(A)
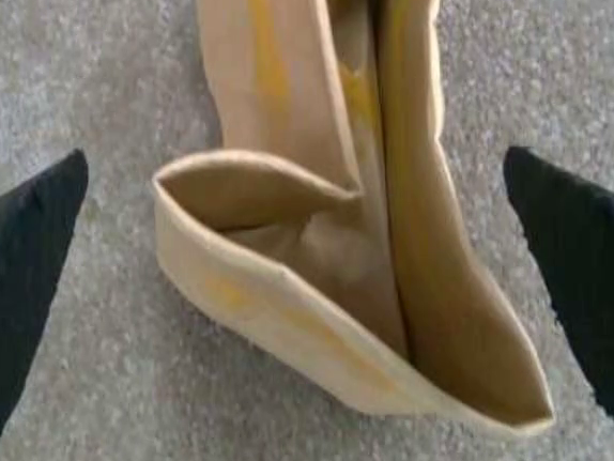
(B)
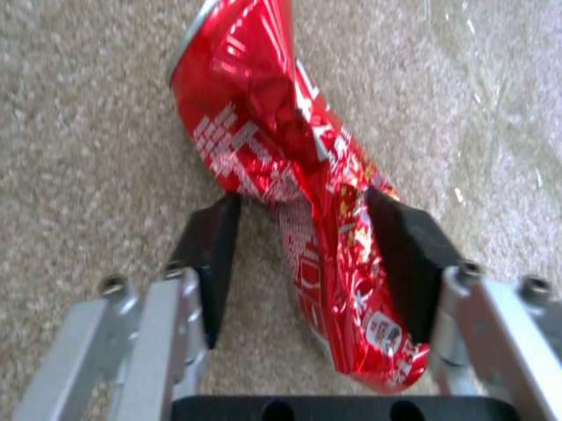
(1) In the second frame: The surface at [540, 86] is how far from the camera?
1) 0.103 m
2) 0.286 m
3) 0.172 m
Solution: 2
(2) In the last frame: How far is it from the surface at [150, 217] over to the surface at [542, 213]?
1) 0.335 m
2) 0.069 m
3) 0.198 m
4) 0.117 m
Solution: 1
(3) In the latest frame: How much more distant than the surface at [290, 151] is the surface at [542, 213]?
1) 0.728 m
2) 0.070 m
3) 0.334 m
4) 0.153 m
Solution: 4
